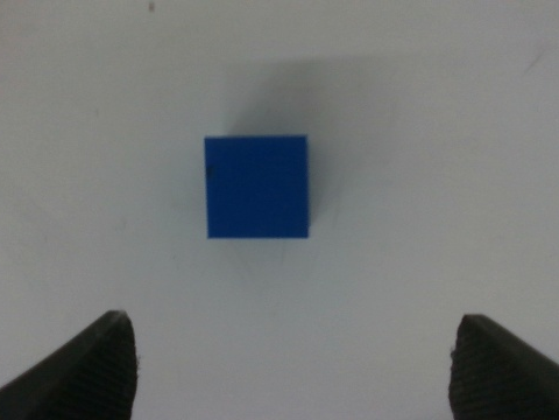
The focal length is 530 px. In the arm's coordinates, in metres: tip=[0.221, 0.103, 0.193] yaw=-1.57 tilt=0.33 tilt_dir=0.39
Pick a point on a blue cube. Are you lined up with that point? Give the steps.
Blue cube: pixel (255, 186)
Going straight down, the gripper lands at: (317, 247)
Gap right in the image ≈ -0.030 m
Gap up in the image ≈ 0.035 m
Image right, in the arm's axes = (cos(yaw), sin(yaw)) = (cos(-1.57), sin(-1.57)) = (0.001, -1.000)
Image up, in the arm's axes = (-sin(yaw), cos(yaw)) = (1.000, 0.001)
Move = gap right * image right + gap up * image up = -0.030 * (0.001, -1.000) + 0.035 * (1.000, 0.001) = (0.035, 0.030) m
Target = tip + move = (0.221, 0.103) + (0.035, 0.030) = (0.256, 0.133) m
Distance to move = sqrt(0.035^2 + 0.030^2) = 0.046 m
Lined up (within 0.02 m)? 0.046 >= 0.02, so no
